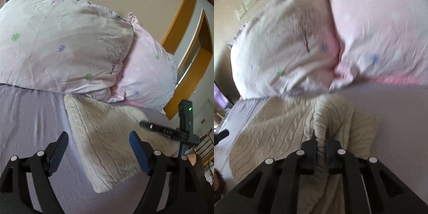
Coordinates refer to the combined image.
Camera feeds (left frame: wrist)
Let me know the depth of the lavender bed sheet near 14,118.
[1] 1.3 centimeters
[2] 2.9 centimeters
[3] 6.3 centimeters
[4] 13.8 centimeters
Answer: 4
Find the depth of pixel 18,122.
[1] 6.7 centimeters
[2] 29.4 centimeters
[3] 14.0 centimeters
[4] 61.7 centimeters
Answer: 3
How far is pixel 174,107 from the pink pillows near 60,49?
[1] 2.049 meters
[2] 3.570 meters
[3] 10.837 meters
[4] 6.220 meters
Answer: 1
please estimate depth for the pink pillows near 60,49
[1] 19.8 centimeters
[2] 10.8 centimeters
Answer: 1
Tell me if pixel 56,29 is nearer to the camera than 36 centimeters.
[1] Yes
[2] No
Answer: 1
